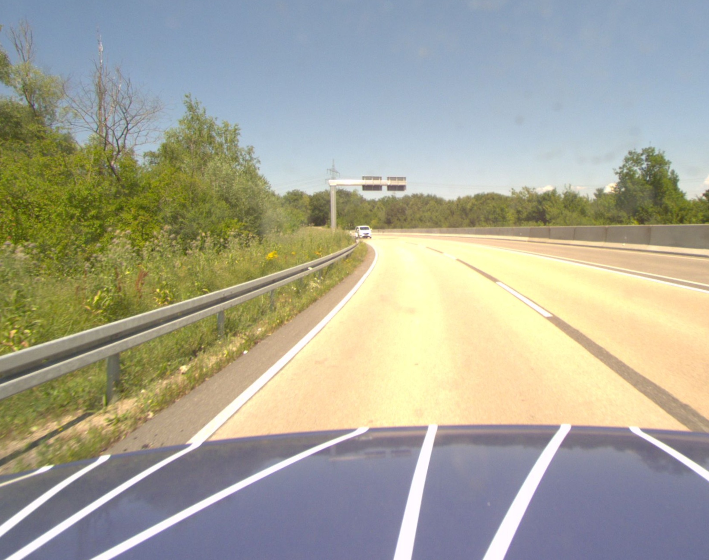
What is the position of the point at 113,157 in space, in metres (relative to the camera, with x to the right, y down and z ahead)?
(-10.37, -5.55, 19.43)

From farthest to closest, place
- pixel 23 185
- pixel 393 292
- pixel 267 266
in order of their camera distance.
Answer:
1. pixel 23 185
2. pixel 267 266
3. pixel 393 292

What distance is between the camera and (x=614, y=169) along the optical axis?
28653mm

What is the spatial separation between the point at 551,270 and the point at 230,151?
27164 mm

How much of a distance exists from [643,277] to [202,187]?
2193 centimetres

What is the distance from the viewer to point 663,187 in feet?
89.9

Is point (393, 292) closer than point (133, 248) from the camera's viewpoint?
Yes

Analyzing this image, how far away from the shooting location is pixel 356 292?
10.8 m

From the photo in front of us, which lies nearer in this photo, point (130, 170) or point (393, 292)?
point (393, 292)

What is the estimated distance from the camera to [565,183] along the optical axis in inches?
1594

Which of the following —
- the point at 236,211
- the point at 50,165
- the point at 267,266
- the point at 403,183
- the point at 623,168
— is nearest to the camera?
the point at 267,266

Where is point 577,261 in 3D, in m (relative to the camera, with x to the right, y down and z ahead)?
(8.64, -0.65, 13.83)

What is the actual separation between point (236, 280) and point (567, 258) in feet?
40.6

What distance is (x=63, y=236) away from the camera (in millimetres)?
13804

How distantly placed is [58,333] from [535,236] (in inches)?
1099

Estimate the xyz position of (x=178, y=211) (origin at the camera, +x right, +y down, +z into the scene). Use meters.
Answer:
(-8.44, -3.58, 21.59)

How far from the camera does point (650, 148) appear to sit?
27.1 meters

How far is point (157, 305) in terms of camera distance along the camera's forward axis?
8.06 m

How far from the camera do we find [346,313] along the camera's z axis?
831 centimetres

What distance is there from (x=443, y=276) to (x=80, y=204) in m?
13.2

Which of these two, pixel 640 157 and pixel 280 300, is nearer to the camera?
pixel 280 300

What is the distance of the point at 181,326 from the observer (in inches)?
243

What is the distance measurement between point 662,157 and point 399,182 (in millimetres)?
31230
